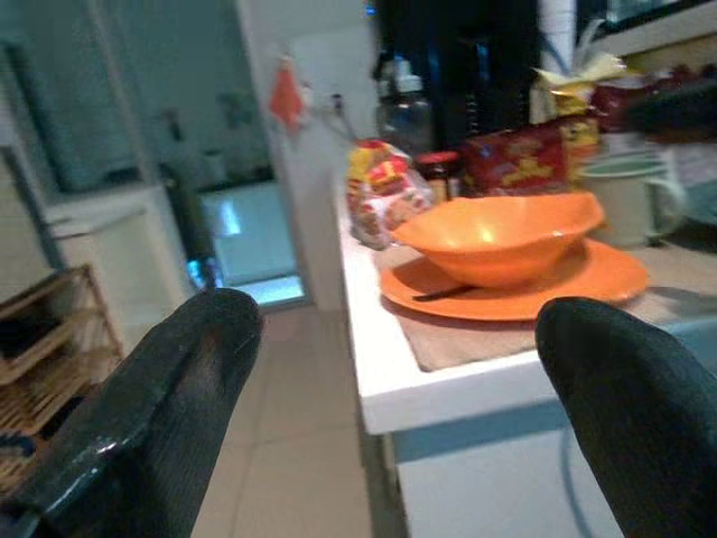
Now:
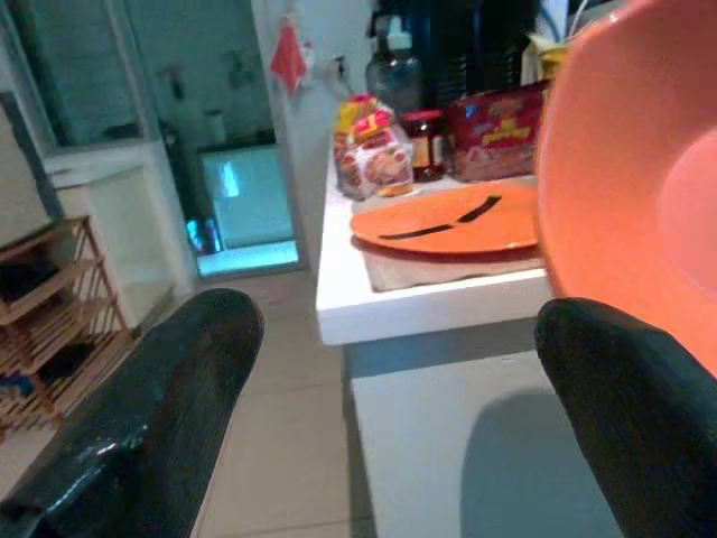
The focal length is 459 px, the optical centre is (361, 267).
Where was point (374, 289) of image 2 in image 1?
[423, 368]
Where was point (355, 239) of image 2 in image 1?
[385, 299]
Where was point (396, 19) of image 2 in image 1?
[404, 63]
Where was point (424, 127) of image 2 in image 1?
[440, 169]
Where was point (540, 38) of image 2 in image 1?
[549, 73]
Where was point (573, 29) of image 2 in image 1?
[580, 62]
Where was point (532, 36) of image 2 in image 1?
[542, 71]
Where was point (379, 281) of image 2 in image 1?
[426, 358]
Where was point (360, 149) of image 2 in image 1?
[377, 197]
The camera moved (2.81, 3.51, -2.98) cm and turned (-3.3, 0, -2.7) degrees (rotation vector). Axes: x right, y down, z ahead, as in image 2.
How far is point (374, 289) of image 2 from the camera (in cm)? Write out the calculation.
Match in image 1: (423, 368)
Lens distortion: small
Corrected for the turn = (423, 368) rotated by (3.3, 0, 2.7) degrees = (418, 343)
Parallax in y = 343 − 289 = 54 px
Pixels from centre = 343 − 267 = 76 px
Depth = (focal length × move down − pixels from centre × move ahead) ÷ parallax = (459 × 3.51 − 76 × (-2.98)) ÷ 54 = (1611.09 − (-226.48)) ÷ 54 = 1837.57 ÷ 54 = 34.0 cm
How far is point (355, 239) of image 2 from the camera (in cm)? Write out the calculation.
Match in image 1: (385, 299)
Lens distortion: small
Corrected for the turn = (385, 299) rotated by (3.3, 0, 2.7) degrees = (384, 274)
Parallax in y = 274 − 239 = 35 px
Pixels from centre = 274 − 267 = 7 px
Depth = (focal length × move down − pixels from centre × move ahead) ÷ parallax = (459 × 3.51 − 7 × (-2.98)) ÷ 35 = (1611.09 − (-20.86)) ÷ 35 = 1631.95 ÷ 35 = 46.6 cm
